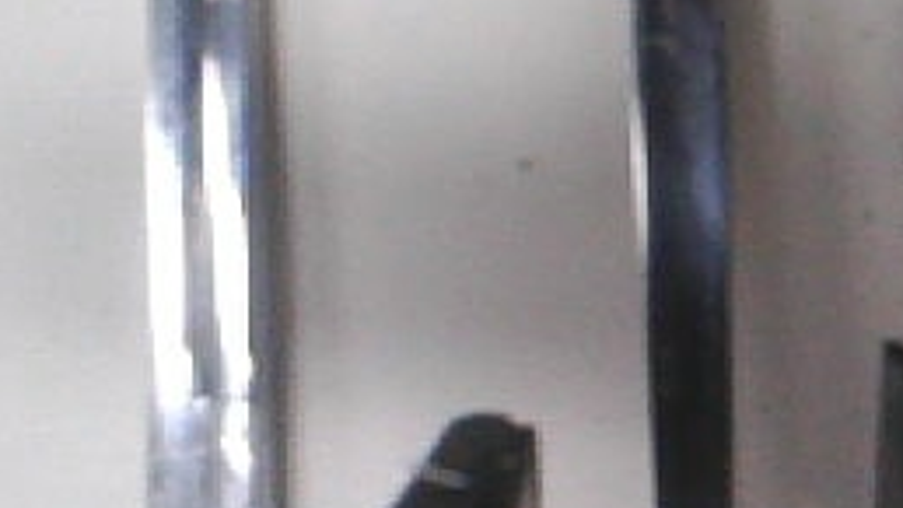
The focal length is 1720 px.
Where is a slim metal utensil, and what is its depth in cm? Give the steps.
Location: (211, 138)
Edge pixels: (147, 105), (266, 104)
Apparent size = √((266 - 147)² + (105 - 104)²) = 119 px
True size ≈ 1.0 cm
Distance from the camera = focal length × true size / apparent size = 1720 × 1.0 / 119 = 14.5 cm
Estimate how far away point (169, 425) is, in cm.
15.5
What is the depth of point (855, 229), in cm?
14.7
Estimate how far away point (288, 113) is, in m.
0.15
